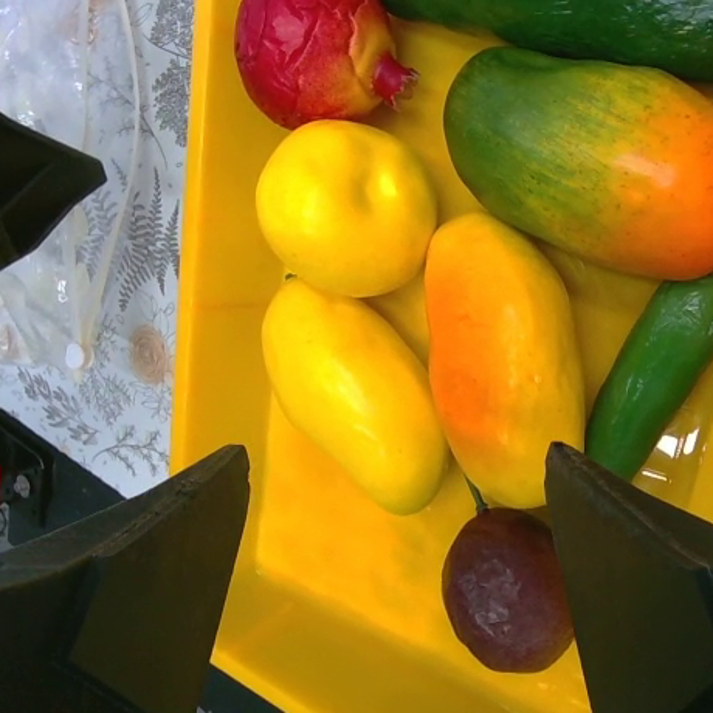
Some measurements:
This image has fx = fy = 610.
Is rightward gripper motion going to take it toward the cucumber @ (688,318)?
(A) Yes (B) No
Answer:
A
Which way along the left-right axis of the frame is the hand from the dark purple fruit @ (502,582)?
(A) left (B) right
Answer:
A
Does the yellow fruit @ (344,192) lie within 0.04 metres of the gripper's line of approach?
(A) No (B) Yes
Answer:
B
In this photo, would you say the yellow fruit @ (344,192) is down or up from the cucumber?
(A) down (B) up
Answer:
B
If the gripper moves 0.036 metres forward, will its fingertips overshoot the cucumber?
(A) Yes (B) No
Answer:
B
